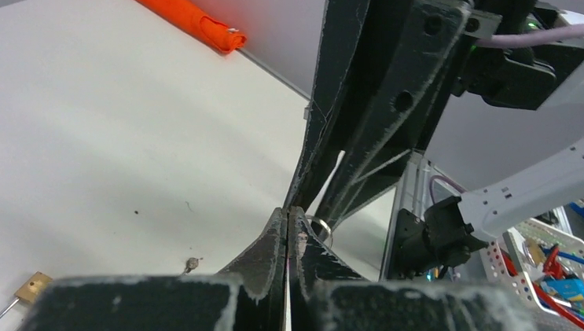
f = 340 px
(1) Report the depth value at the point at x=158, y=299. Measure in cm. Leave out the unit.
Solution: 3.2
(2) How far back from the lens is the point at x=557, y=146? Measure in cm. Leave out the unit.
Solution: 71.2
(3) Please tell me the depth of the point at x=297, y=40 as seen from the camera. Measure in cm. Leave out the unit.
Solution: 75.4
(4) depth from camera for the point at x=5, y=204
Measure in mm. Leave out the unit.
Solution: 358
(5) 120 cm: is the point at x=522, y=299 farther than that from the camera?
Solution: no
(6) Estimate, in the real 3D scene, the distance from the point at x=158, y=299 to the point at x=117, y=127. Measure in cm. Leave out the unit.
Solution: 50.5
